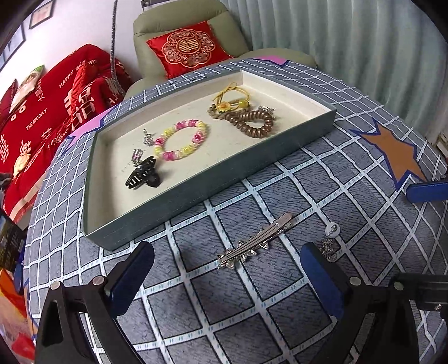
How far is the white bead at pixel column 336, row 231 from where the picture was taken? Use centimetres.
Approximately 11.4 centimetres
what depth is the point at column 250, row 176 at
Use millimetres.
Approximately 166 millimetres
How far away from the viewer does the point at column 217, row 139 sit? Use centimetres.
Approximately 20.3 centimetres
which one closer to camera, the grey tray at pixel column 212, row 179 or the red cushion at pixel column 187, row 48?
The grey tray
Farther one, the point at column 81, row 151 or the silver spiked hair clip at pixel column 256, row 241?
The point at column 81, row 151
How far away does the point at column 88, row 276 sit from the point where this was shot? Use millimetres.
Approximately 118 millimetres
